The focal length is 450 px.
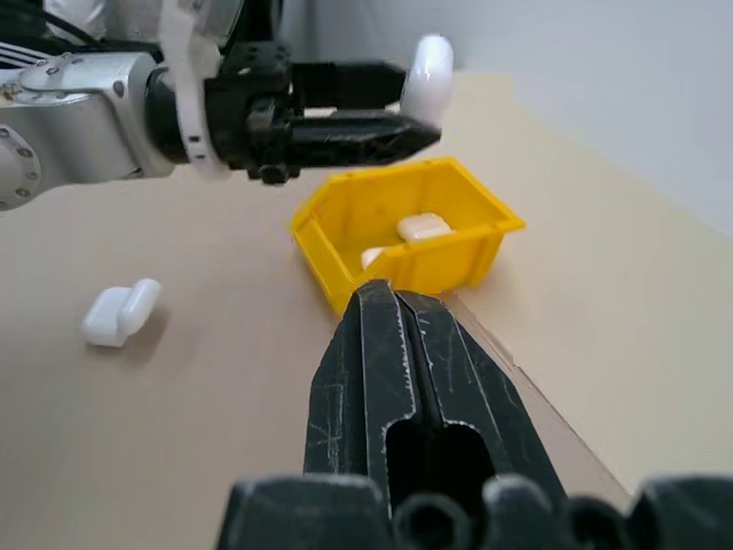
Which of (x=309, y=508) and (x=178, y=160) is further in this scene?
(x=178, y=160)

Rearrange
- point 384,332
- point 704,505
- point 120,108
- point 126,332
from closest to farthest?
point 704,505 → point 384,332 → point 120,108 → point 126,332

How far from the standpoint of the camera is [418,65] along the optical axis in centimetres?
22.8

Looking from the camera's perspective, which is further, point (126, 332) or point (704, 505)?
point (126, 332)

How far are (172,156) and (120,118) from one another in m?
0.031

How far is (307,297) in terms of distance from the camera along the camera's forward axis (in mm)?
388

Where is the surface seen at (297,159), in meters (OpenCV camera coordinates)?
(-0.033, -0.060, 0.235)

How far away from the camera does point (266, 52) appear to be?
23.3 centimetres

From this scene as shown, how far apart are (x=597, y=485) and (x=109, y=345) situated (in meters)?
0.356

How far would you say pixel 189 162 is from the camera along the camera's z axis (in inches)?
9.94

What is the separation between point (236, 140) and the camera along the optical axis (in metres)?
0.231

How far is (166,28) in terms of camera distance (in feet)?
0.637

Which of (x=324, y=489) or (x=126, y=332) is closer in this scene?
(x=324, y=489)

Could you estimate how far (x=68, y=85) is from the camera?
0.218 m

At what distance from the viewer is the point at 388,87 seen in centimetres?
25.0

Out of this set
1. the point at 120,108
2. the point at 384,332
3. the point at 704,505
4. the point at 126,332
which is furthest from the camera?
the point at 126,332

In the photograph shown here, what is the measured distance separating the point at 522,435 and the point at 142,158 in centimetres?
24.5

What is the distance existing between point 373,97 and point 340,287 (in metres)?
0.147

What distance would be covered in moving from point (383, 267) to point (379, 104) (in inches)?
4.83

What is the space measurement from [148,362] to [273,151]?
19.0 cm

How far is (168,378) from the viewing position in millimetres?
317

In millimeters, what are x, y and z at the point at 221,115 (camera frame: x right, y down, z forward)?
(-69, -80, 224)

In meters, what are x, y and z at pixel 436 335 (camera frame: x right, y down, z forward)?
(0.012, 0.009, 0.071)
